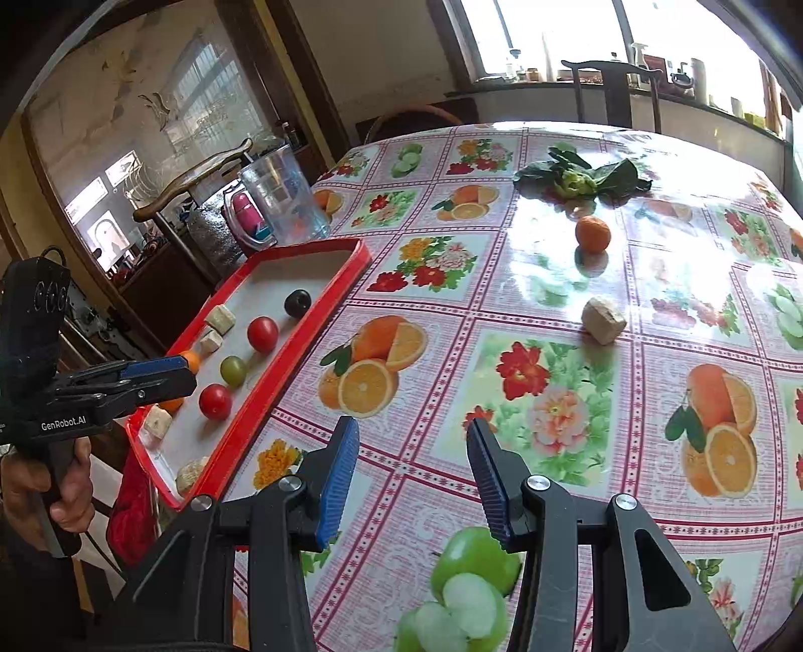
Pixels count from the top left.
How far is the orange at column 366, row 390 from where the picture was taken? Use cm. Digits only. 20.9
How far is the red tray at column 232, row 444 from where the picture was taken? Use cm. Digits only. 18.5
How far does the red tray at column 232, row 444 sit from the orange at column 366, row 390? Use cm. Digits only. 10.6
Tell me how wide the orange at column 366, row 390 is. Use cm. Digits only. 4.3
